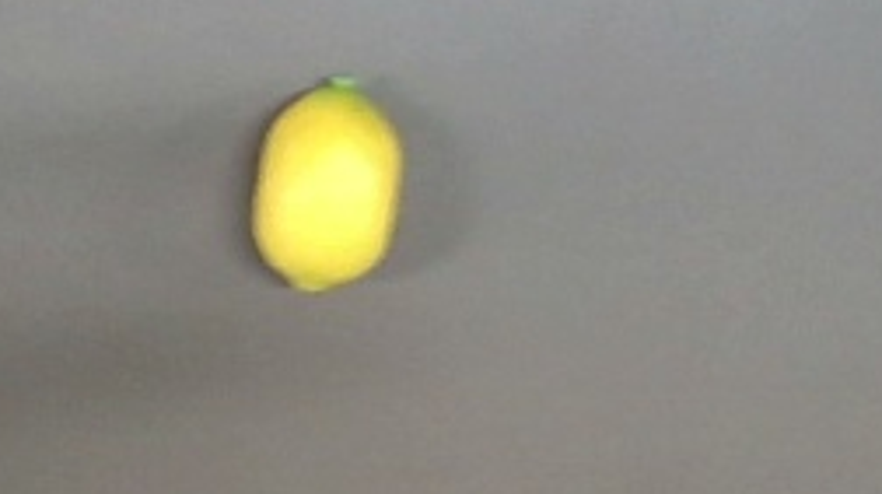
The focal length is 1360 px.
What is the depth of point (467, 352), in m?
0.638
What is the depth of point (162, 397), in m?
0.632
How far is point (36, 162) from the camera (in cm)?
60.9
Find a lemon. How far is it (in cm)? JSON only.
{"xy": [330, 173], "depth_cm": 56.0}
